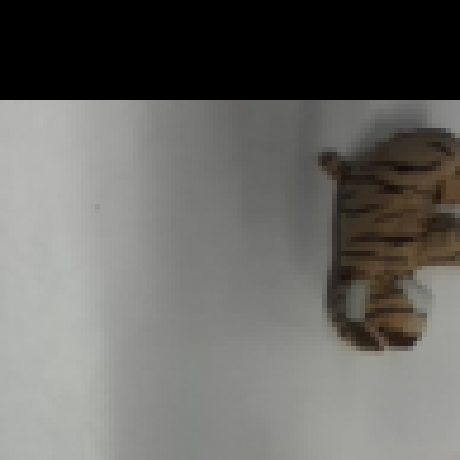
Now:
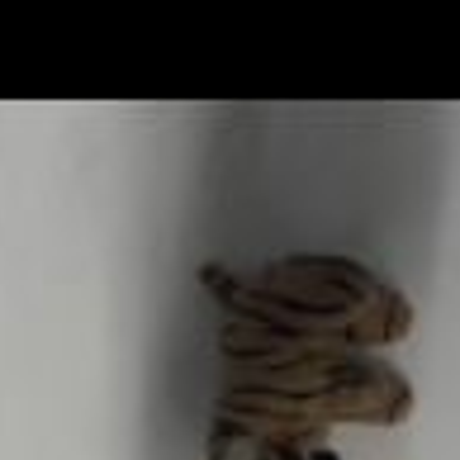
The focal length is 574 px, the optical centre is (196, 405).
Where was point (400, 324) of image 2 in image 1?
out of view
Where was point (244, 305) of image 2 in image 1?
[360, 175]
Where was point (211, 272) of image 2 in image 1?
[329, 157]
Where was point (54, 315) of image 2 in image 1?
[209, 204]
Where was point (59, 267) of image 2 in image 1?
[211, 166]
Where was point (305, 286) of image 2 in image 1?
[413, 155]
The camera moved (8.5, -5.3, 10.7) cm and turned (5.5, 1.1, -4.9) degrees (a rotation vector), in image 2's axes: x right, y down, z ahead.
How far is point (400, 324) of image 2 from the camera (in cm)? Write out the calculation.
Same point in image 1: out of view, so can't triangulate
Depth by eye ≈ 27.8 cm
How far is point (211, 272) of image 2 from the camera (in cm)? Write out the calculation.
Same point in image 1: (329, 157)
Lens distortion: small
Corrected for the turn = (329, 157) rotated by (-5.5, -1.1, 4.9) degrees = (331, 232)
Parallax in x = 331 - 211 = 120 px
Pixels from centre = 331 - 196 = 135 px
Depth = (focal length * move right - pixels from centre * move ahead) / parallax = (574 * 8.5 - 135 * 10.7) / 120 = (4879 - 1444.5) / 120 = 3434.5 / 120 = 28.6 cm
